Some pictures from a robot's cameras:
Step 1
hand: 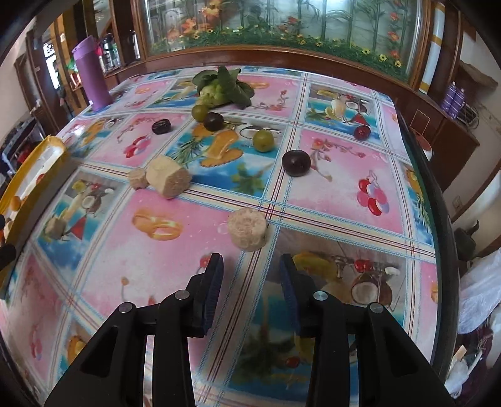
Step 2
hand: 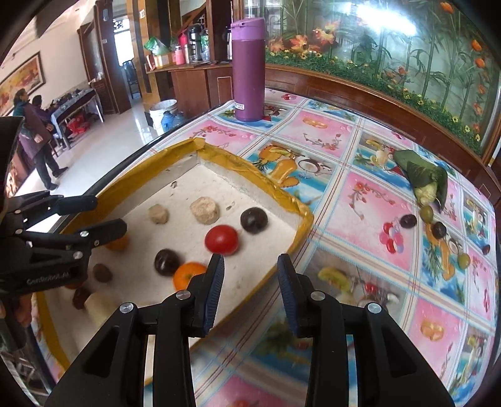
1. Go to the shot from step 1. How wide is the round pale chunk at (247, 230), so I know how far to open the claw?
2.8 cm
